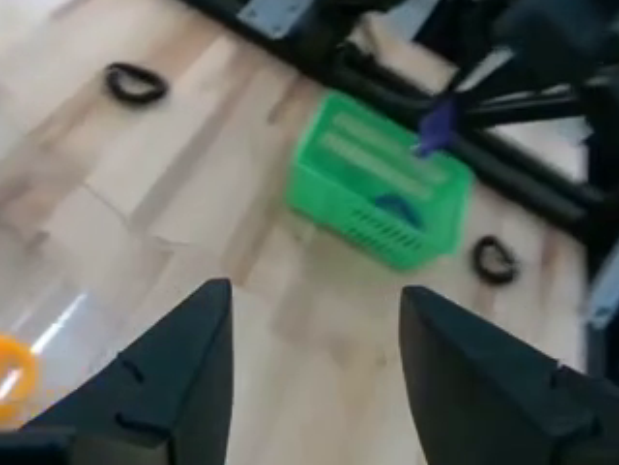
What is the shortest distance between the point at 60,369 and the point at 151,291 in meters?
0.084

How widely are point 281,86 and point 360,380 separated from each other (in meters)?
0.312

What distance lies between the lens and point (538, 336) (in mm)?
587

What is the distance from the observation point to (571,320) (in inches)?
24.33

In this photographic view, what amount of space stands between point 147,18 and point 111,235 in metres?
0.268

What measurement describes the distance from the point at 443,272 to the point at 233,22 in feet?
1.097

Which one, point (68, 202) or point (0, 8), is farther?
point (0, 8)

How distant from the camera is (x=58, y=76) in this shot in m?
0.514

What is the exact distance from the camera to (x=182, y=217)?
48.6 cm

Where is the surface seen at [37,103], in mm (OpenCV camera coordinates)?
(-220, -104, 488)

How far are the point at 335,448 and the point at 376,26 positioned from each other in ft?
1.717

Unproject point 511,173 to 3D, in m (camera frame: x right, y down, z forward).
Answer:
(0.217, -0.064, 0.688)

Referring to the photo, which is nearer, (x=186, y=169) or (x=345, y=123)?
(x=186, y=169)

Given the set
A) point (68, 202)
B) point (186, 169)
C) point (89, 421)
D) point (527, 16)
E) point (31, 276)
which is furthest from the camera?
point (186, 169)

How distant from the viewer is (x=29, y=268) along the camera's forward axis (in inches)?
16.06

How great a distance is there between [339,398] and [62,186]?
0.255 meters

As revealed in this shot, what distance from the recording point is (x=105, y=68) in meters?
0.543

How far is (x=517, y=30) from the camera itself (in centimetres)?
35.0

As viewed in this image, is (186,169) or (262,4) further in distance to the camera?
(262,4)

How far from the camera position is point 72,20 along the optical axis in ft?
1.835

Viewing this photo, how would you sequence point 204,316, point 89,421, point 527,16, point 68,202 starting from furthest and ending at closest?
1. point 68,202
2. point 527,16
3. point 204,316
4. point 89,421

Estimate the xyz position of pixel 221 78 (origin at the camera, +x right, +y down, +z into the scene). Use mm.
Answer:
(-87, -151, 603)

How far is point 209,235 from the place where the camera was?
0.490 m
